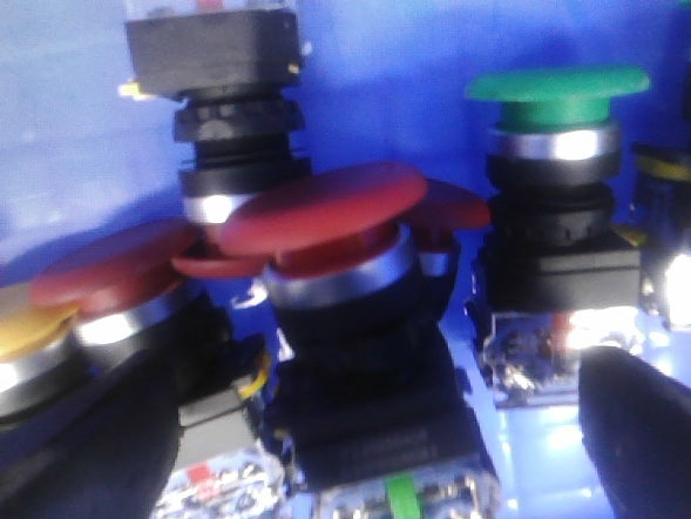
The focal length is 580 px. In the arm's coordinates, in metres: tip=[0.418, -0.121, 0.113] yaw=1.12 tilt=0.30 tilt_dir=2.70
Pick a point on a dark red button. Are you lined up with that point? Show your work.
Dark red button: pixel (323, 211)
Going straight down, the gripper lands at: (374, 422)
Gap right in the picture ≈ -0.010 m
Gap up in the picture ≈ 0.042 m
Picture right, in the arm's axes = (cos(yaw), sin(yaw)) = (cos(1.12), sin(1.12)) = (0.436, 0.900)
Picture up, in the arm's axes = (-sin(yaw), cos(yaw)) = (-0.900, 0.436)
Move = gap right * picture right + gap up * picture up = -0.010 * (0.436, 0.900) + 0.042 * (-0.900, 0.436) = (-0.042, 0.009) m
New position = tip + move = (0.418, -0.121) + (-0.042, 0.009) = (0.376, -0.112) m
Distance to move = sqrt((-0.042)^2 + 0.009^2) = 0.043 m
Lined up (within 0.02 m)? 0.043 >= 0.02, so no
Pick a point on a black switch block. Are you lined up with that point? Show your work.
Black switch block: pixel (212, 53)
Going straight down, the gripper lands at: (374, 422)
Gap right in the picture ≈ -0.034 m
Gap up in the picture ≈ 0.072 m
Picture right, in the arm's axes = (cos(yaw), sin(yaw)) = (cos(1.12), sin(1.12)) = (0.436, 0.900)
Picture up, in the arm's axes = (-sin(yaw), cos(yaw)) = (-0.900, 0.436)
Move = gap right * picture right + gap up * picture up = -0.034 * (0.436, 0.900) + 0.072 * (-0.900, 0.436) = (-0.080, 0.001) m
New position = tip + move = (0.418, -0.121) + (-0.080, 0.001) = (0.338, -0.120) m
Distance to move = sqrt((-0.080)^2 + 0.001^2) = 0.080 m
Lined up (within 0.02 m)? 0.080 >= 0.02, so no
